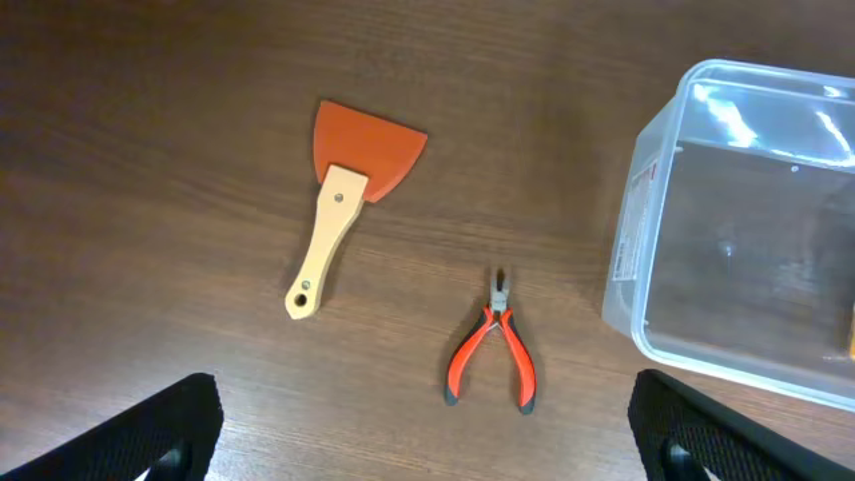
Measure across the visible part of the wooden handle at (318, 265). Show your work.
True size ≈ 12.6 cm
Opposite edges: (301, 318), (350, 171)
Size in pixels = √((350 − 301)² + (318 − 171)²) = 155 px
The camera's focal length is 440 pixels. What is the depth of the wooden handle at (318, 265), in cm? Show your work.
Distance from the camera = focal length × true size ÷ size in pixels = 440 × 12.6 ÷ 155 = 35.8 cm
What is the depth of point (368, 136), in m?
0.37
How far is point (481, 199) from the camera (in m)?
0.36
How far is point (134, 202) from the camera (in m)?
0.39
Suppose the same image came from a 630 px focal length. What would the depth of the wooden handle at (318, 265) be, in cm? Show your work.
Distance from the camera = focal length × true size ÷ size in pixels = 630 × 12.6 ÷ 155 = 51.2 cm
